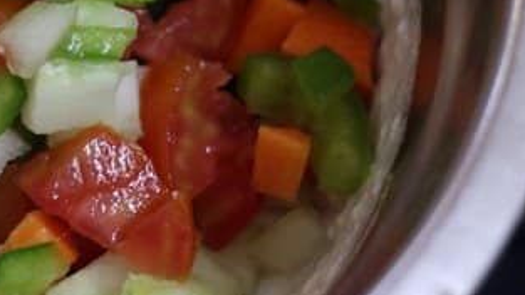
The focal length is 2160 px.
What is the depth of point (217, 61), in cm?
27.8
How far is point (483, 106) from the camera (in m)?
0.244
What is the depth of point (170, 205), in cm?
26.0
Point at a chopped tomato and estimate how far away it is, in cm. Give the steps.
Position in the image: (94, 185)
Edge pixels: (19, 175), (166, 193)
Size in pixels = sqrt((166 - 19)^2 + (193 - 175)^2) = 148 px
Physical size ≈ 1.8 cm
Distance from the camera = focal length * physical size / size in pixels = 2160 * 1.8 / 148 = 26.3 cm
